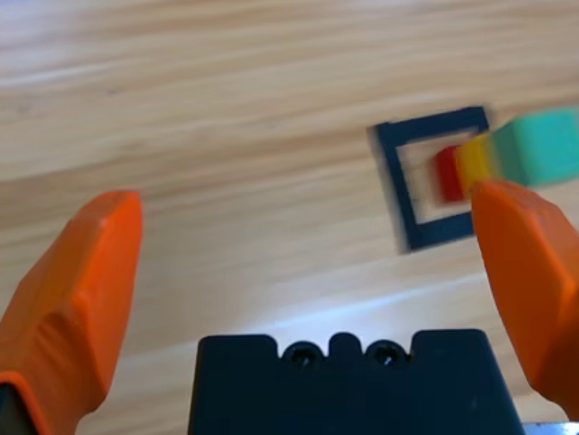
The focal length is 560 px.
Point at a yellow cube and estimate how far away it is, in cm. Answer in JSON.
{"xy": [475, 158], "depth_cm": 37.5}
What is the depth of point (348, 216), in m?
0.42
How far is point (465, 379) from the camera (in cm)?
7.7
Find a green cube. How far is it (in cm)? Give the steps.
Pixel: (547, 147)
Endpoints: (536, 114), (554, 182)
Size in the image = √((554 − 536)² + (182 − 114)²) = 70 px
Real size ≈ 4.1 cm
Distance = focal length × real size ÷ size in the image = 560 × 4.1 ÷ 70 = 32.8 cm
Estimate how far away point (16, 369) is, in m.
0.09
